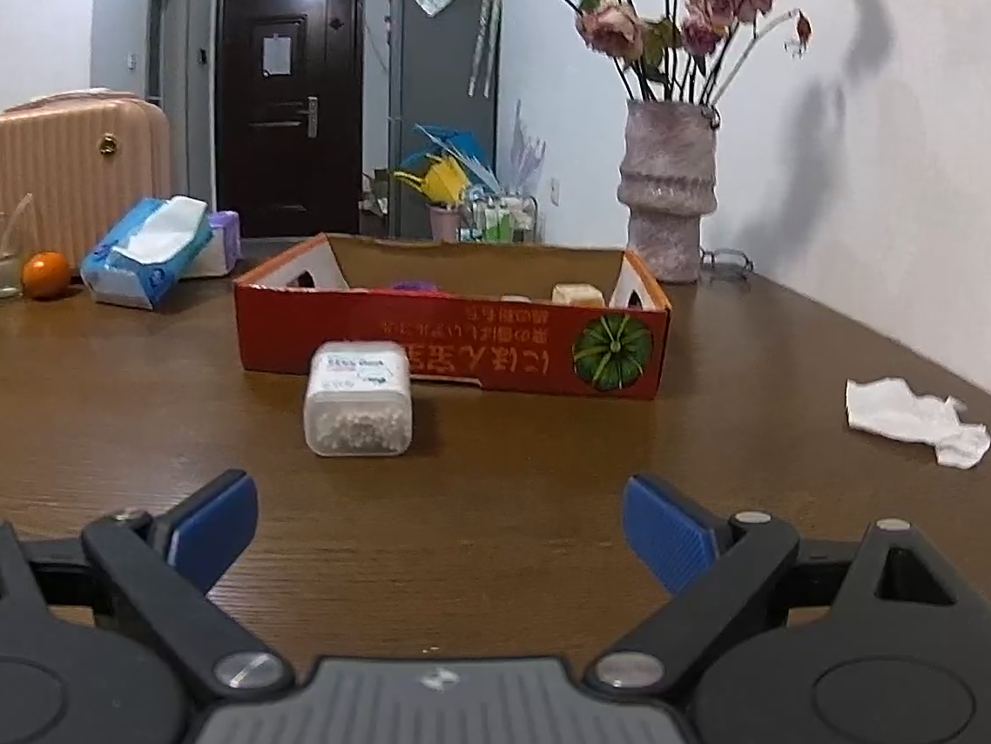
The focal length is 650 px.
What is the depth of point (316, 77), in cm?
469.3
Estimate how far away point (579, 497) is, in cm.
34.2
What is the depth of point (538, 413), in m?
0.445
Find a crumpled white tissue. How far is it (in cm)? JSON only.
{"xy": [912, 419], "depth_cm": 40.3}
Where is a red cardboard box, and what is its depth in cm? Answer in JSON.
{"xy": [441, 348], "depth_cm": 47.2}
